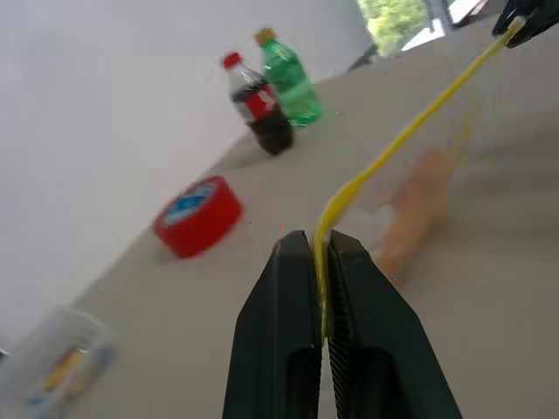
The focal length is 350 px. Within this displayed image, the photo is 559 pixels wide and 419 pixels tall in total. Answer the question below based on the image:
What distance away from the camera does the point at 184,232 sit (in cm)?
40.6

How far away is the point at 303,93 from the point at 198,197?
0.25 m

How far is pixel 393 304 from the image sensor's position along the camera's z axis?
67mm

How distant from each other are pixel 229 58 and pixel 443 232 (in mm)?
389

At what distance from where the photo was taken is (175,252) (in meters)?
0.43

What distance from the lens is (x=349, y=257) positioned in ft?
0.25

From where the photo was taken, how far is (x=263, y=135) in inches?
20.74

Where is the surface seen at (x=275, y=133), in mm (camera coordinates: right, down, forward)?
(-7, -118, 526)

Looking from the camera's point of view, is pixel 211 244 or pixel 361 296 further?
pixel 211 244

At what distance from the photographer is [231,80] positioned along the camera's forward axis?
0.49m

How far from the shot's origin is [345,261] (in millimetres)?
76

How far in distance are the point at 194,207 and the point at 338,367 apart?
0.37m

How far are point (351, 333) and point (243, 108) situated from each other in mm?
478

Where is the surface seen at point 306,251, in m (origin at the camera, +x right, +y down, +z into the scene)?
(0.006, 0.009, 0.079)

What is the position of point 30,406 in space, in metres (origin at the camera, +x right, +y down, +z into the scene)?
(-0.233, 0.182, 0.315)

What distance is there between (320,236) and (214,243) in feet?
1.13

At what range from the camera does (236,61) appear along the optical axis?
1.577 feet

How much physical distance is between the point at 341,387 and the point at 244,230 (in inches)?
13.56

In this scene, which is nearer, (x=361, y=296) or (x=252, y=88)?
(x=361, y=296)

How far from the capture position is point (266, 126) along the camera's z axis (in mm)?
516
